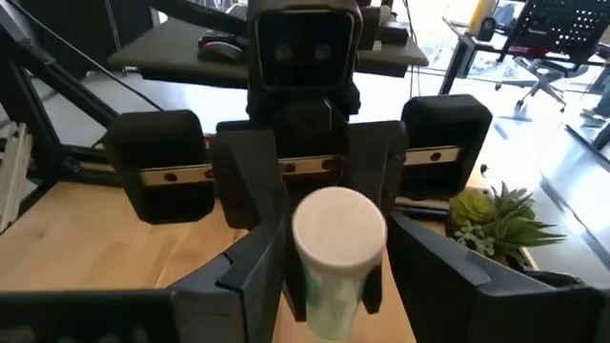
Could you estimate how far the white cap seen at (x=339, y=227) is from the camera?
8.6 cm.
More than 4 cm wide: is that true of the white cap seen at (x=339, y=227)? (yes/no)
No.
